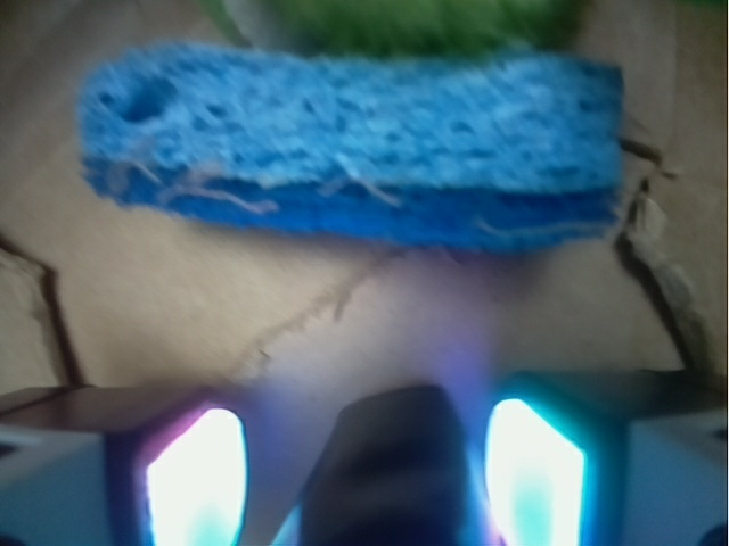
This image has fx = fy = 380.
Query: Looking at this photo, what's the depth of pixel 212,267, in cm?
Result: It's 7.4 cm away.
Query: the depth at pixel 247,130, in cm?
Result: 4.4 cm from the camera.
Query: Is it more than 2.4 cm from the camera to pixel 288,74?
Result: Yep.
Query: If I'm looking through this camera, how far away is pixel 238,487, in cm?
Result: 7.1 cm from the camera.
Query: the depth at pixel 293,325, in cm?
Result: I'd estimate 7.1 cm.
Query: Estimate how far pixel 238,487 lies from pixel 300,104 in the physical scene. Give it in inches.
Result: Approximately 2.7 in.
